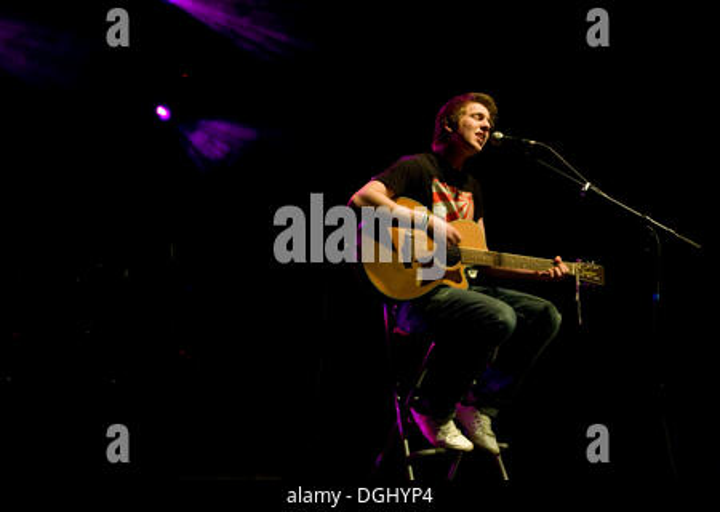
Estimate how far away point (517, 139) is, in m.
2.654
